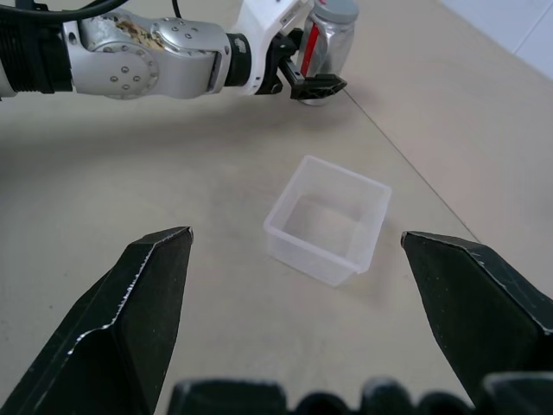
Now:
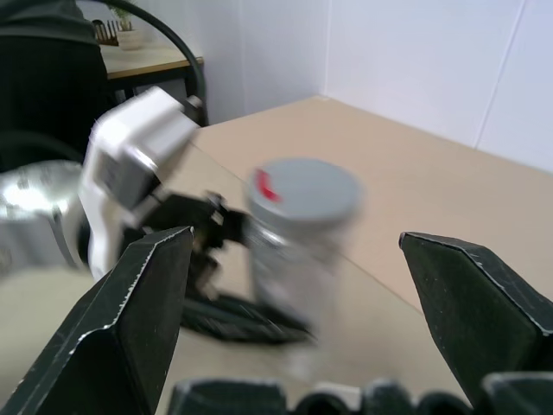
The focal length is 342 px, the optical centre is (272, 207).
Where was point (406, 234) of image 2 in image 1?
on the gripper
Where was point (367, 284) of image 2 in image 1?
[362, 122]
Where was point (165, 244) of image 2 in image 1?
on the gripper
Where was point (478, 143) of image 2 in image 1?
[517, 49]
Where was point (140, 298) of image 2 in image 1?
on the gripper
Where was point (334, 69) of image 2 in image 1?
out of view
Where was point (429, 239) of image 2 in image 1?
on the gripper
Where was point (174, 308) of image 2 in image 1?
on the gripper
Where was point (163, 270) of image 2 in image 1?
on the gripper
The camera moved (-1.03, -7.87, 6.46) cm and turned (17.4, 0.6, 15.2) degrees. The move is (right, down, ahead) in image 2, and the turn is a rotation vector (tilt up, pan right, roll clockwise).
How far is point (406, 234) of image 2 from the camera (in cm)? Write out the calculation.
Match in image 1: it moves with the camera, so can't triangulate
Estimated depth ≈ 10.2 cm
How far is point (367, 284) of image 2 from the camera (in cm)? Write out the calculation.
Match in image 1: (362, 122)
Lens distortion: small
Corrected for the turn = (362, 122) rotated by (-17.4, -0.6, -15.2) degrees = (344, 207)
Shift in y = 207 - 284 = -77 px
Pixels from centre = 207 - 207 = 0 px
Depth = (focal length × move down - pixels from centre × move ahead) / shift = (342 × (-7.87) - 0 × 6.46) / (-77) = (-2691.54 - 0) / (-77) = -2691.54 / (-77) = 35.0 cm
